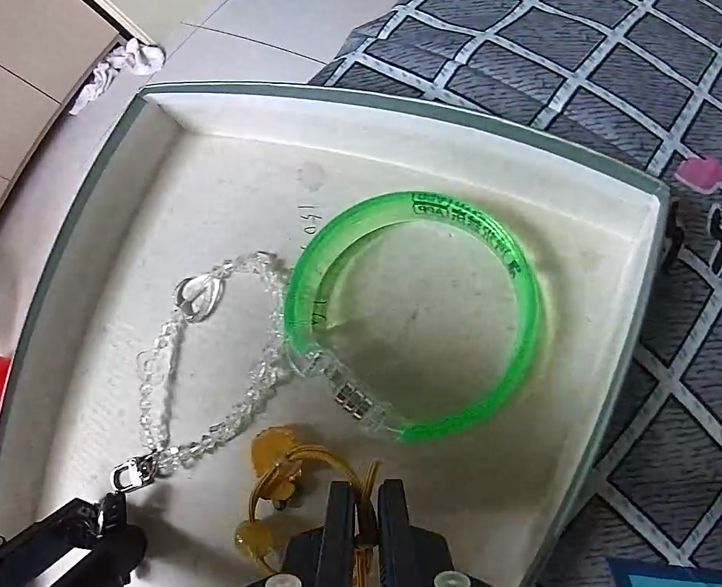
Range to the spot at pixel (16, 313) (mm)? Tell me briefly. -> I'd estimate 1044 millimeters.
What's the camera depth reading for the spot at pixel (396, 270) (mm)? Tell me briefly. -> Roughly 146 millimeters.
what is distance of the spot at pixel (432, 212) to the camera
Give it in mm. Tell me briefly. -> It's roughly 143 millimeters from the lens.
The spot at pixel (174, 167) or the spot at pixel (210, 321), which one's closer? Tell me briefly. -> The spot at pixel (210, 321).
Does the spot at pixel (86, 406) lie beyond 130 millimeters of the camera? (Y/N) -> Y
